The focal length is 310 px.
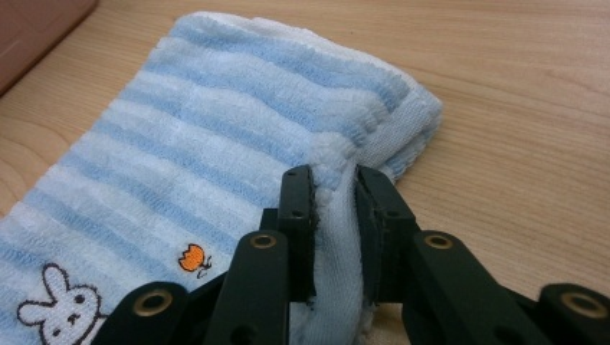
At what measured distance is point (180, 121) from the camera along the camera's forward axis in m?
0.11

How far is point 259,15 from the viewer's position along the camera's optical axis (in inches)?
7.23

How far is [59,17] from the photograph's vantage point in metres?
0.20

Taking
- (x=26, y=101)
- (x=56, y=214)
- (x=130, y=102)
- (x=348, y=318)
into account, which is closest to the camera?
(x=348, y=318)

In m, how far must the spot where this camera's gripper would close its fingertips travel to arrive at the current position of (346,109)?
0.03

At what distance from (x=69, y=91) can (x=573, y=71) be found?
0.828 ft

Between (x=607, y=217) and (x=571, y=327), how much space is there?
7.3 centimetres

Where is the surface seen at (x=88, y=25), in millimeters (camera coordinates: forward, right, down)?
(215, -149, -102)

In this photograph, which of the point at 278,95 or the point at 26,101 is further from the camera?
the point at 26,101

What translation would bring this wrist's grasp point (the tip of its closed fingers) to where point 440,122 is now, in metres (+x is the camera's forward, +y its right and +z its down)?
(0.013, 0.046, -0.026)

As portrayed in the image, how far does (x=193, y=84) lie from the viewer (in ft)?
0.40

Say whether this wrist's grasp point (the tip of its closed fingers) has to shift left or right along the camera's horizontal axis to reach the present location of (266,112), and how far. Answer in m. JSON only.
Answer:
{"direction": "left", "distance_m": 0.021}

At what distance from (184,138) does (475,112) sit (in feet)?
0.36

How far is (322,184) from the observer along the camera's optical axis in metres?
0.09

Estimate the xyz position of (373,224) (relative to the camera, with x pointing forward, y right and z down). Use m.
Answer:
(0.074, 0.016, 0.013)

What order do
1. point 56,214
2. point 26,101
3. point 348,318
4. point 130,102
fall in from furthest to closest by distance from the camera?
point 26,101 > point 130,102 > point 56,214 > point 348,318

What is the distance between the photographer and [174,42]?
0.470ft

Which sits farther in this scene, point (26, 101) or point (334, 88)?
point (26, 101)

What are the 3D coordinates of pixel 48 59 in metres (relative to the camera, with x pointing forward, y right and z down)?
(0.202, -0.167, -0.073)

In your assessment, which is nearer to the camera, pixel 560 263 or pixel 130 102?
pixel 560 263

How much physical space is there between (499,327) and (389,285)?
0.091 ft

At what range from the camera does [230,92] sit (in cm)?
11.3

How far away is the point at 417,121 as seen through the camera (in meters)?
0.10

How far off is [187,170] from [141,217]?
0.063ft

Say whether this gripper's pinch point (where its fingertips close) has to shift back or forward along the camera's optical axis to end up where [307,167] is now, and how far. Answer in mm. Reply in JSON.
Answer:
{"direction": "back", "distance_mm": 22}

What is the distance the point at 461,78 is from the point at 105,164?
0.14 metres

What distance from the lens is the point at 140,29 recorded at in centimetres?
20.0
